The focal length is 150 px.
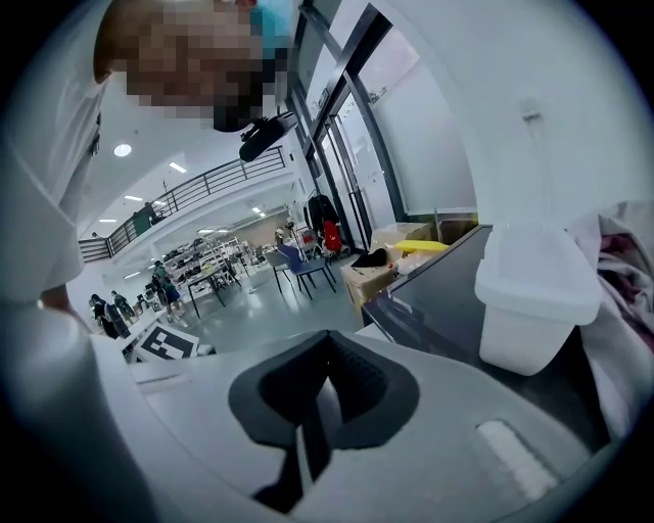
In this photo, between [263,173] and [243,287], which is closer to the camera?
[243,287]

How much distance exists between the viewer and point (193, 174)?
12.231 ft

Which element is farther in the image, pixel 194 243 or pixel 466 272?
pixel 194 243

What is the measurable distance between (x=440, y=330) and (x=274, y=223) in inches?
223.87

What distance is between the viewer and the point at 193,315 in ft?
9.457

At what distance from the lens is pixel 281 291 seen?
2.679 m

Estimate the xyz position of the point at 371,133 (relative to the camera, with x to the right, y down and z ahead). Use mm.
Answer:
(479, -1306, 1358)

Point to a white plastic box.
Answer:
[536,297]

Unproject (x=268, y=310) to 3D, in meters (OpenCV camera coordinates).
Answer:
(-0.883, 0.821, 2.203)

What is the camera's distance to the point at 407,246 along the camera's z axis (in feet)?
2.674

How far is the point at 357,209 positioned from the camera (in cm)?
237.4

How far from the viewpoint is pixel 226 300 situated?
3.131m

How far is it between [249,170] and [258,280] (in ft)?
11.315

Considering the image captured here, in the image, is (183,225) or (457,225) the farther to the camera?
(183,225)

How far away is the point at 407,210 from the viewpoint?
1525 millimetres

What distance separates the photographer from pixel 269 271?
4.395 metres

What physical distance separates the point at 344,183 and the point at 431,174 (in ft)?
4.765

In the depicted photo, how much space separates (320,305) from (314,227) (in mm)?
1684
